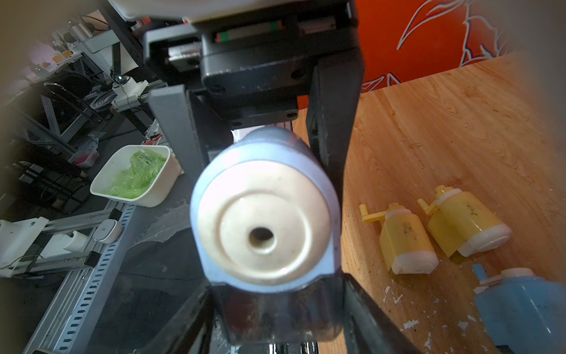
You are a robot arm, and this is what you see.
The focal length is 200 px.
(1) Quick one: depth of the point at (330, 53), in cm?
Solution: 8.0 centimetres, roughly.
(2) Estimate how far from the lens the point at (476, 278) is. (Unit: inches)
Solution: The point at (476, 278) sits about 10.9 inches away.
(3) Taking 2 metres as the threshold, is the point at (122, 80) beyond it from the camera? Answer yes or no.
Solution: No
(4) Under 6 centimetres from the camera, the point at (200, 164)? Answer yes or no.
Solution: No
